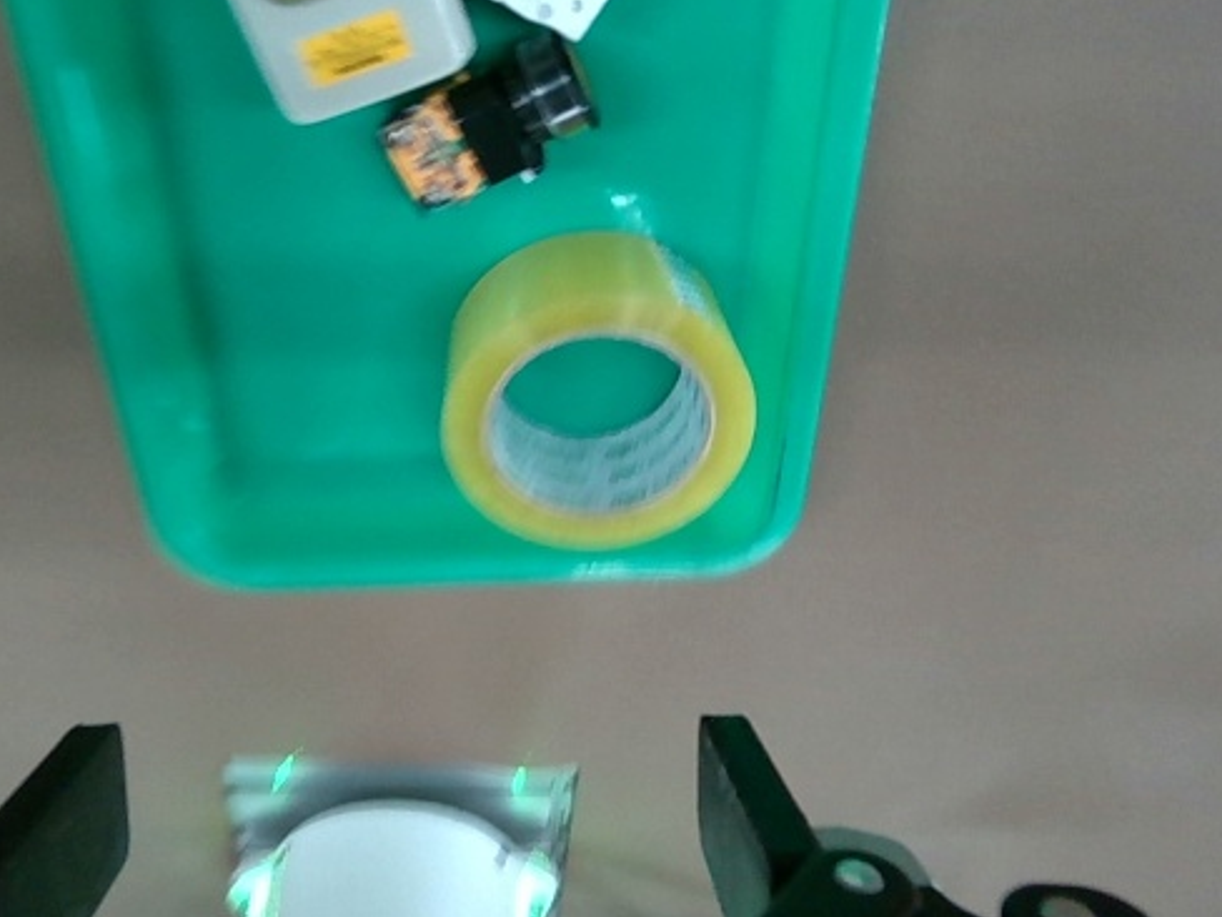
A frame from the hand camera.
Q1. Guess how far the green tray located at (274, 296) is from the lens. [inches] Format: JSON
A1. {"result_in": 14.5}

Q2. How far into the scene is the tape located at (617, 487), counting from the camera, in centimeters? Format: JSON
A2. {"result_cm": 37.6}

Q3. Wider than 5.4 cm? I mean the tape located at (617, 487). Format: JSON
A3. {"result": true}

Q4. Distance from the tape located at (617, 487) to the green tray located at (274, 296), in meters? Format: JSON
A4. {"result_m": 0.150}

